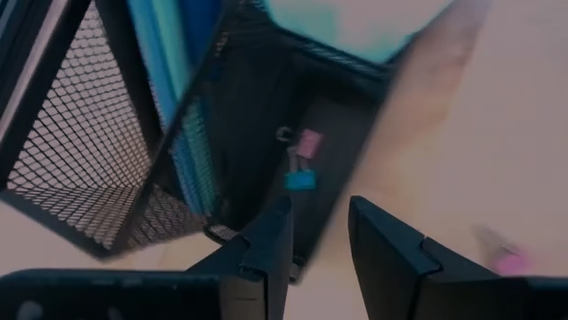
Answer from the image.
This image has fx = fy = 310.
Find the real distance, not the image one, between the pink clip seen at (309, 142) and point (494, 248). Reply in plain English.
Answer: Approximately 10.9 cm.
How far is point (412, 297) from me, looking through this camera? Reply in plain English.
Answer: Estimated at 6.2 cm.
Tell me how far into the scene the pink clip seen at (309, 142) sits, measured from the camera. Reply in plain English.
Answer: Estimated at 17.4 cm.
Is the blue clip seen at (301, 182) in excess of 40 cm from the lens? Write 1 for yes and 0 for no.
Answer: 0
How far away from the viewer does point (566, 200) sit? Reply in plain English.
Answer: Approximately 15.0 cm.
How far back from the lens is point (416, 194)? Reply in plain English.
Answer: 16.6 cm, roughly.
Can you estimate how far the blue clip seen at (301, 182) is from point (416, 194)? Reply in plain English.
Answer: Estimated: 6.2 cm.
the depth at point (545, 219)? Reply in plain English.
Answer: About 15.1 cm from the camera.
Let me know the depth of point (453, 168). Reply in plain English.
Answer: The depth is 16.3 cm.
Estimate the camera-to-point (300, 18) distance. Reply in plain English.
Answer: Point (300, 18) sits about 17.9 cm away.
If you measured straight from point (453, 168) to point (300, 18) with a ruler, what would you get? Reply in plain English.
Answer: Just about 11.9 cm.
